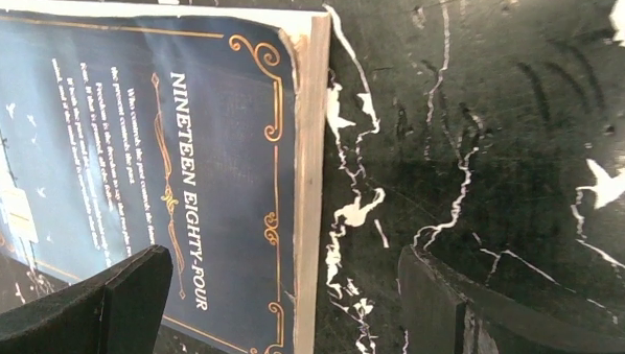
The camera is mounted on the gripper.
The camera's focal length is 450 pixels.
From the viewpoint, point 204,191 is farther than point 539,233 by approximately 0.03 m.
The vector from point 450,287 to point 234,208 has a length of 0.09 m.
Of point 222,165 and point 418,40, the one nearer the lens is point 418,40.
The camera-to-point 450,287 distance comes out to 0.10 m.
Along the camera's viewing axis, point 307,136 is 0.15 m out.
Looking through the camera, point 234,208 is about 0.17 m away.
